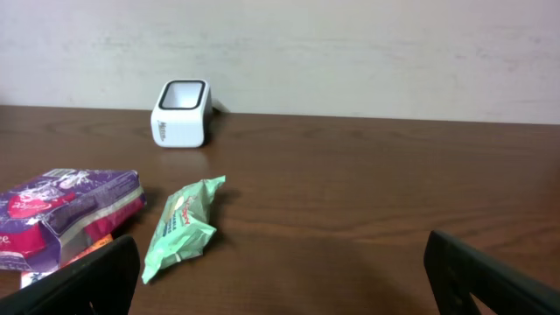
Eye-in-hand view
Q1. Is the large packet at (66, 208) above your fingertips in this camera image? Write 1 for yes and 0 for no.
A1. 1

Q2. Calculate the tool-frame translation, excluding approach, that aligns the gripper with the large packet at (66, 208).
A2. left by 19.0 centimeters, down by 7.6 centimeters

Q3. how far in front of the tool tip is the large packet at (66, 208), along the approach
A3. 13.7 centimeters

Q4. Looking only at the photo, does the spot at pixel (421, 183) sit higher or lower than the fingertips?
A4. higher

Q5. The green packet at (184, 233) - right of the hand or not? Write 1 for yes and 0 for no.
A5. 0

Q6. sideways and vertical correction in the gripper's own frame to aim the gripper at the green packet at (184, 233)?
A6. left by 8.7 centimeters, down by 10.3 centimeters

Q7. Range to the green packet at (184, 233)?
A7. 26.2 centimeters

